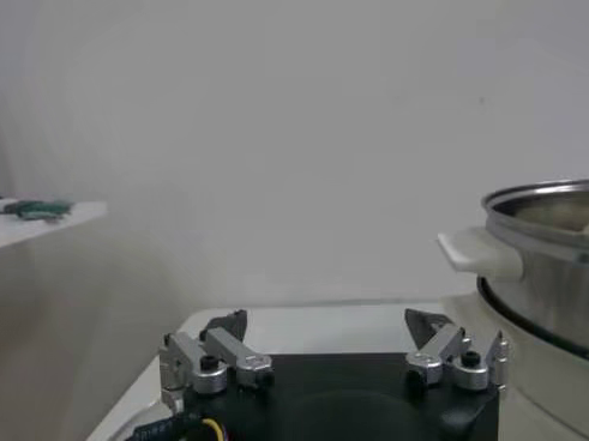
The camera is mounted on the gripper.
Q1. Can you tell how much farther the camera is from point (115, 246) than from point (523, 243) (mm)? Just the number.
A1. 458

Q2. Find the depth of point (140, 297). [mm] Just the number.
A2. 724

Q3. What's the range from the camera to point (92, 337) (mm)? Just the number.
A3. 752

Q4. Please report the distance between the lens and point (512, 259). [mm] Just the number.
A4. 256

